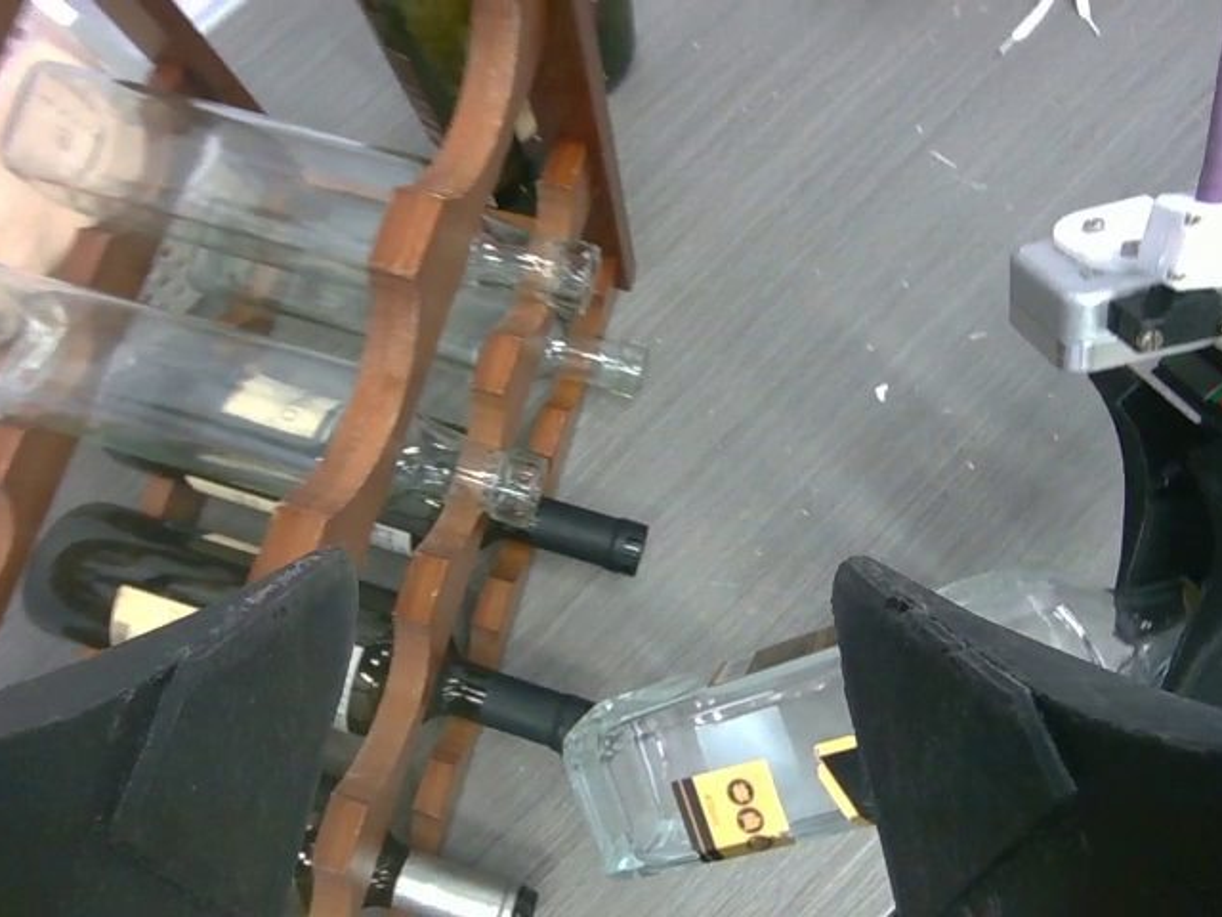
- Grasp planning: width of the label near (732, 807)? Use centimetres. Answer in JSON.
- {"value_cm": 3.8}
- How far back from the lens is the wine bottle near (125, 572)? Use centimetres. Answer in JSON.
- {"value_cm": 41.1}
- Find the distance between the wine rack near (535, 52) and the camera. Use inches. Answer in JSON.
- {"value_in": 10.8}
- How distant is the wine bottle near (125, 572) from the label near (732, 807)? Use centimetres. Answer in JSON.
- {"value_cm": 31.6}
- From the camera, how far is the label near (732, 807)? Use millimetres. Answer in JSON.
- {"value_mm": 300}
